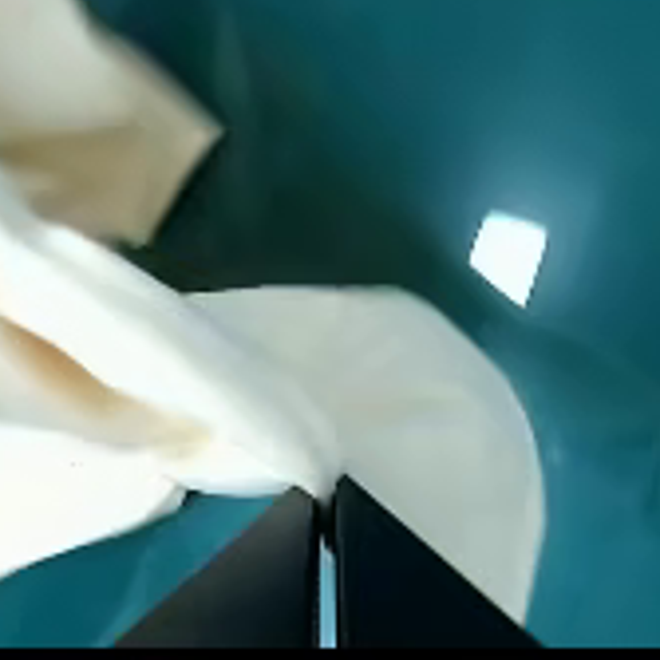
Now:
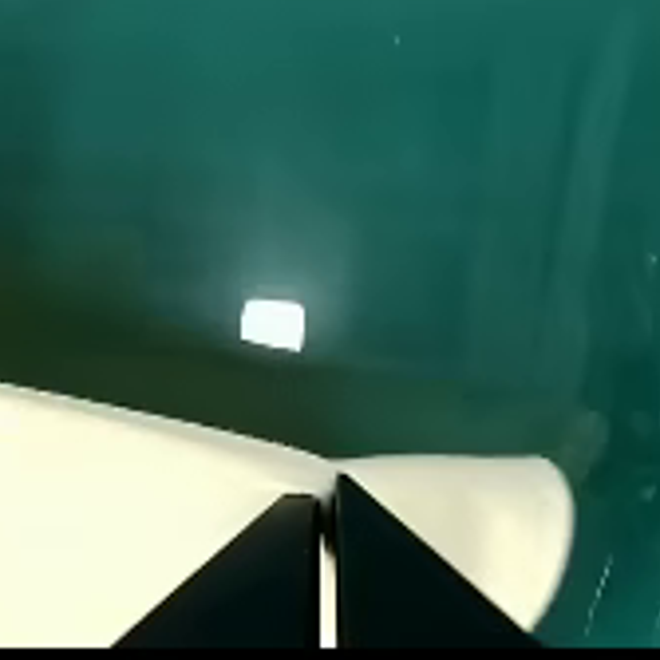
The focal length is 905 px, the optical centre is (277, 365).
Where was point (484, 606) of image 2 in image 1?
on the gripper
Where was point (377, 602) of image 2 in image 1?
on the gripper
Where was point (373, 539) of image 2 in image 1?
on the gripper
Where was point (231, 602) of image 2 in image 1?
on the gripper
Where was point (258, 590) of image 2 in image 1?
on the gripper
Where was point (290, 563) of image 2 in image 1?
on the gripper
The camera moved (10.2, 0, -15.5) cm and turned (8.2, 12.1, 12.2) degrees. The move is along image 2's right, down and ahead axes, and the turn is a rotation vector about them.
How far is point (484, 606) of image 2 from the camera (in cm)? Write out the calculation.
Same point in image 1: it moves with the camera, so can't triangulate
Estimated depth ≈ 11.2 cm
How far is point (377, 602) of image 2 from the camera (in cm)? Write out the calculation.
Same point in image 1: it moves with the camera, so can't triangulate
Estimated depth ≈ 11.4 cm
